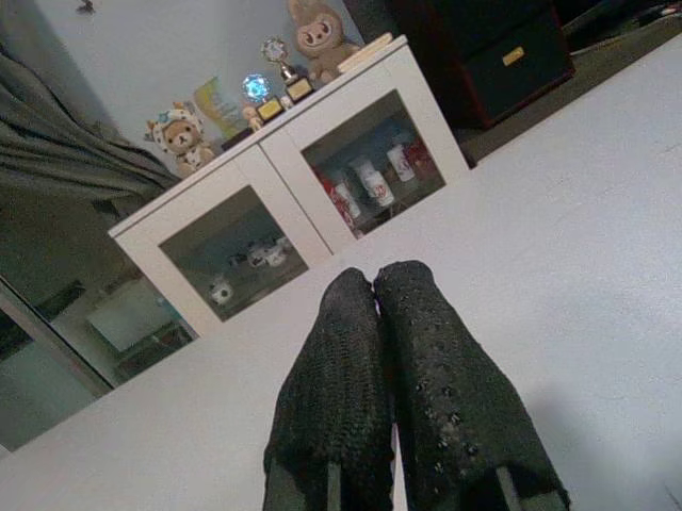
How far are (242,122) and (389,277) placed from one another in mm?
1054

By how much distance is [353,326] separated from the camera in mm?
72

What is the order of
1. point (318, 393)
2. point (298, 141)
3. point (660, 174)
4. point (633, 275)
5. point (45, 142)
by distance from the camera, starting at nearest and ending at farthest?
point (318, 393) < point (633, 275) < point (660, 174) < point (298, 141) < point (45, 142)

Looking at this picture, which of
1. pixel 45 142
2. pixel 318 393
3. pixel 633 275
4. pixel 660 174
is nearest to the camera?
pixel 318 393

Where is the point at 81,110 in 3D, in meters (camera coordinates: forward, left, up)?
(1.080, 0.663, 0.361)

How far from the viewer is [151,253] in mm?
879

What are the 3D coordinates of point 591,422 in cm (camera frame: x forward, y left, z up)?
(18.3, -10.6, -7.2)

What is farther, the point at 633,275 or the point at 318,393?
the point at 633,275

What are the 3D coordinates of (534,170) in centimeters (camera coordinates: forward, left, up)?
(41.5, -18.3, 8.0)

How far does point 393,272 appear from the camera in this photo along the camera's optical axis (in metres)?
0.091

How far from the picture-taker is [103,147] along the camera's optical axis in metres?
1.040

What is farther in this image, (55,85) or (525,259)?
(55,85)

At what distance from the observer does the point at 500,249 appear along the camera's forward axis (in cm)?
33.5

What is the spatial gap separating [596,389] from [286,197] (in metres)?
0.758

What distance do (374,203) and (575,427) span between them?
2.702 ft

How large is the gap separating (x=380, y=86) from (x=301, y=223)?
1.045 ft

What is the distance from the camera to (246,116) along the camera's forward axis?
1.042 meters

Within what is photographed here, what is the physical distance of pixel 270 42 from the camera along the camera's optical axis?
104.8cm

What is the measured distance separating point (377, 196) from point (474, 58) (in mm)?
349

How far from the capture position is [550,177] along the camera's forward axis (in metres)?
0.387

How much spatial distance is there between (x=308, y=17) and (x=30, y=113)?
67.6cm

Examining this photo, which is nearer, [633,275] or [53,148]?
[633,275]

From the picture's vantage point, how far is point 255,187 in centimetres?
87.6
